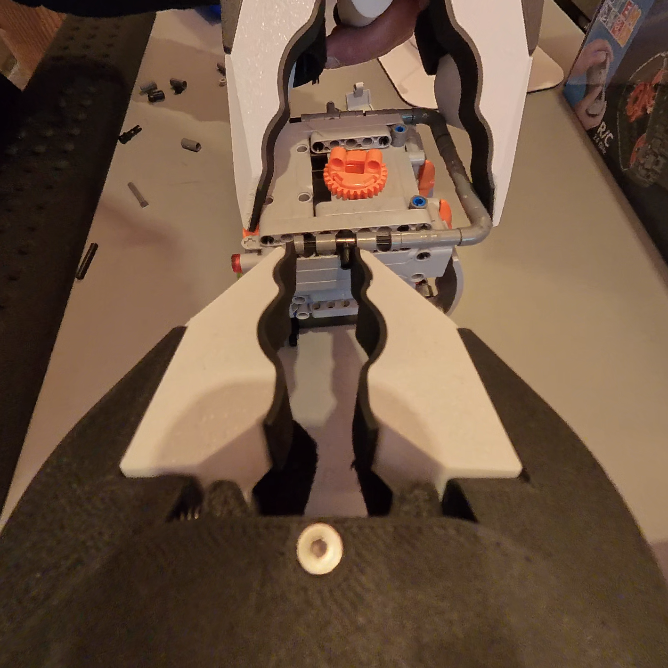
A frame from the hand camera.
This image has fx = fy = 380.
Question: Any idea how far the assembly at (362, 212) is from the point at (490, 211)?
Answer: 0.054 metres

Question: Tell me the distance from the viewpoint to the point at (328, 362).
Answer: 0.238 metres

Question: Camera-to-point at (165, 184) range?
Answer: 0.305 metres

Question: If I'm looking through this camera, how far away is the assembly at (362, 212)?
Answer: 0.156 metres

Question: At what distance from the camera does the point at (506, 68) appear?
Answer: 0.130 metres

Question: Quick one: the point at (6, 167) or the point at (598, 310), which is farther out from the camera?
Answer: The point at (6, 167)

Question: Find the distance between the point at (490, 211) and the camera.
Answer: 0.156 metres

